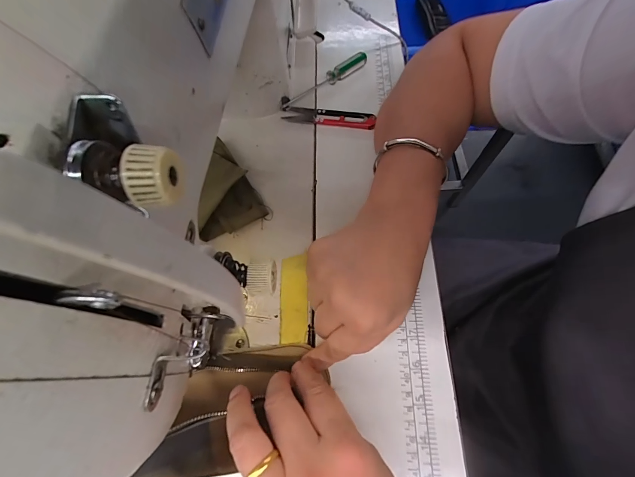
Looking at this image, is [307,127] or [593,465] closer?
[593,465]

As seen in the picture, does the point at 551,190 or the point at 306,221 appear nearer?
the point at 306,221

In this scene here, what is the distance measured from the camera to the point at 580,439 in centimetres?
23.8

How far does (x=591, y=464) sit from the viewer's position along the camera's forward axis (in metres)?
0.227

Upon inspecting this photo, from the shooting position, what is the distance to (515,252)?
45.4 centimetres

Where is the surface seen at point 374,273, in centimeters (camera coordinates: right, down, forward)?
(3.9, 2.4, 20.6)

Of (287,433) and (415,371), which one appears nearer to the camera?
(287,433)

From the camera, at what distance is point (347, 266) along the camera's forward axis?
8.13 inches

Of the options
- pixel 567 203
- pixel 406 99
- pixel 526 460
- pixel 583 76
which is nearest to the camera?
pixel 583 76

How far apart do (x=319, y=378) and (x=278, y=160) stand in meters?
0.228

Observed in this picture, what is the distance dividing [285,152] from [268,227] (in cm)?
9.4

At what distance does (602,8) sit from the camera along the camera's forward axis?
20.5cm

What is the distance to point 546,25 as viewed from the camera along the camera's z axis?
23.1 cm

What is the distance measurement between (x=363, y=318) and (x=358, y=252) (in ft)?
0.149

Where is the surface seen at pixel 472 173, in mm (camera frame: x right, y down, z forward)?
(470, -197, 918)

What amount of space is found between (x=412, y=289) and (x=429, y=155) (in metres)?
0.116

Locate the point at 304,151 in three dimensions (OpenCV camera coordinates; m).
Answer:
(-0.014, -0.097, 0.338)

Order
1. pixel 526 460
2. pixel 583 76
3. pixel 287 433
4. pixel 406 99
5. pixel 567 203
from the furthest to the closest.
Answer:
pixel 567 203
pixel 526 460
pixel 406 99
pixel 583 76
pixel 287 433

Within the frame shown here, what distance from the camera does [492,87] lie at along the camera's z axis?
0.863 feet

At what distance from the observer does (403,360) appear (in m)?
0.251

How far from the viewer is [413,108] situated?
0.290 metres

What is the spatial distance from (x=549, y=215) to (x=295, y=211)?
1.121 meters

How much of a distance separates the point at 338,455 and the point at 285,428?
33mm
